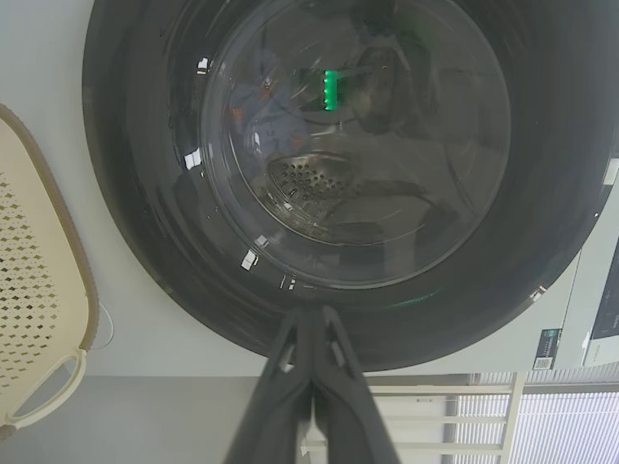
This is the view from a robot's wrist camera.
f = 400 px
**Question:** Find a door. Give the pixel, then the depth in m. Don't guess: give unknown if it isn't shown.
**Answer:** (552,206), 0.34 metres

